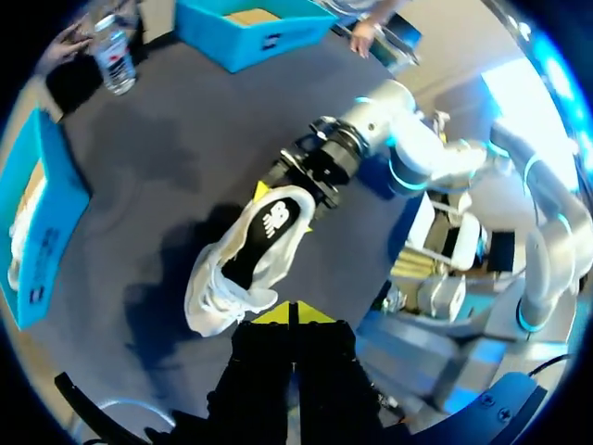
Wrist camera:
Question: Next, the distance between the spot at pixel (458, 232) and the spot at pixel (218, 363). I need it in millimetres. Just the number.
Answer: 2803

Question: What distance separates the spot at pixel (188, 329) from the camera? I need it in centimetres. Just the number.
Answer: 29.0

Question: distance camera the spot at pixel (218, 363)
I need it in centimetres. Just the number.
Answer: 30.4

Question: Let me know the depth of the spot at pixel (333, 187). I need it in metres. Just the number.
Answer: 0.320

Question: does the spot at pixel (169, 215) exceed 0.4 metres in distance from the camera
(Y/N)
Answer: N

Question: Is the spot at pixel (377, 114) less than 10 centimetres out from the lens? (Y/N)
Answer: N

